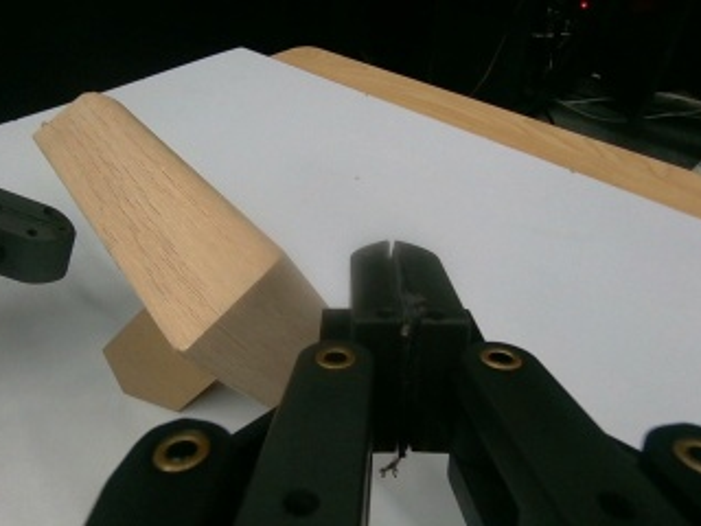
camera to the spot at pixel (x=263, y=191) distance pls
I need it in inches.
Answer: 13.0
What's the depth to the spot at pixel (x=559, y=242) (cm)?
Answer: 28.5
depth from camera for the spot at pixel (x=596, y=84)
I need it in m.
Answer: 1.862
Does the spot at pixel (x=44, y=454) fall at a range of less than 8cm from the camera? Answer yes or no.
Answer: No
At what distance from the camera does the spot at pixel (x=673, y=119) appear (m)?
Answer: 1.681
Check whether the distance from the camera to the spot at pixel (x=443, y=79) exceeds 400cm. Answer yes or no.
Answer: No
